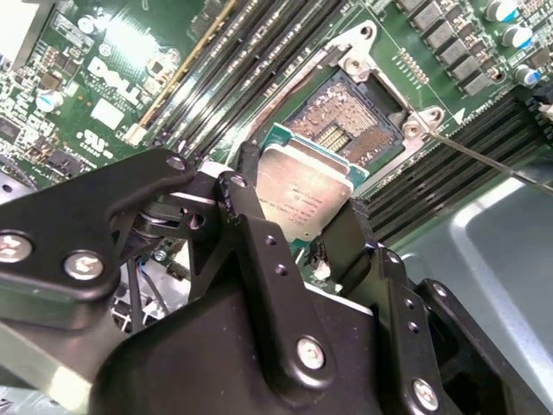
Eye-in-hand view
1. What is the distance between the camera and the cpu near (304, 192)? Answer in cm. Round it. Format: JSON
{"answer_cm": 15}
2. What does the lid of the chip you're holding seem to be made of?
It seems to be made of shiny metal.
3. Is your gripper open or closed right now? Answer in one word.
Closed
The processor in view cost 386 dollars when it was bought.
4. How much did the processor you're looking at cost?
It cost 386 dollars.
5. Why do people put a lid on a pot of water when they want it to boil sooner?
The lid traps heat and steam, so the water warms up faster.
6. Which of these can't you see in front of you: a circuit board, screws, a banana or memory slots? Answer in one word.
Banana
